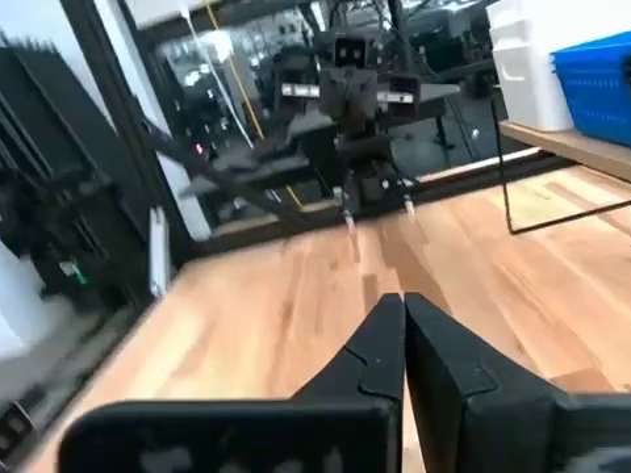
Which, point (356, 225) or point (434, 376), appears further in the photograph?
point (356, 225)

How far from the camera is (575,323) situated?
0.347m

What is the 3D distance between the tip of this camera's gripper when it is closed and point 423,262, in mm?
451

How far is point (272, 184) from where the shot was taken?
3.885 ft

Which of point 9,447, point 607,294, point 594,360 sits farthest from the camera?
point 9,447

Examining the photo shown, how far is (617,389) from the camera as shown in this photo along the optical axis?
0.272 metres

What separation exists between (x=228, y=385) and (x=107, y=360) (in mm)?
213

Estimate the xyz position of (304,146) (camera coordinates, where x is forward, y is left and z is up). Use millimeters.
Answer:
(1187, 27, 247)

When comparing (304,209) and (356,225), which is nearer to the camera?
(356,225)

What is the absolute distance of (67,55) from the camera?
9.938ft

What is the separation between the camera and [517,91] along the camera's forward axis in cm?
41.9

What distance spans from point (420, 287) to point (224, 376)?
23.2 centimetres

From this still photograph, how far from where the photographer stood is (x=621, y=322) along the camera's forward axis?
1.078ft

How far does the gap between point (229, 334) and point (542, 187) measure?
0.533 meters

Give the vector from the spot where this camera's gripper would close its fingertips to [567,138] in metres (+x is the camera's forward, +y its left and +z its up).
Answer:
(0.241, -0.195, 0.104)

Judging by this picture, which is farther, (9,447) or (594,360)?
(9,447)

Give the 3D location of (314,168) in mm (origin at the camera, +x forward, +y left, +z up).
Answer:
(1168, -2, 183)

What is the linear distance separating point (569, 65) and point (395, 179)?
45.1 cm

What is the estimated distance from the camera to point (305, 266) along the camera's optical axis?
65.0 centimetres

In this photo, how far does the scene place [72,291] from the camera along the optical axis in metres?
0.874

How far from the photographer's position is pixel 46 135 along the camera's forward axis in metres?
2.744

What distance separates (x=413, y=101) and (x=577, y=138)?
26.2 centimetres

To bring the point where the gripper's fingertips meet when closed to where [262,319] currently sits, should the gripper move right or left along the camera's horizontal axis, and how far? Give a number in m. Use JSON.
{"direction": "left", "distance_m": 0.086}

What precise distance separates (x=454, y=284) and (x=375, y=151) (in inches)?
12.48

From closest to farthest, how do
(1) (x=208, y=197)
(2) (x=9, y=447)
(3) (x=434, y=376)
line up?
(3) (x=434, y=376)
(2) (x=9, y=447)
(1) (x=208, y=197)

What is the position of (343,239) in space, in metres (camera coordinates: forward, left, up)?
(0.706, -0.049, -0.005)

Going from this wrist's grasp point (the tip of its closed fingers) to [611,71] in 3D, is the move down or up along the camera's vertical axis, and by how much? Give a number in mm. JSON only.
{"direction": "up", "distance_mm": 130}
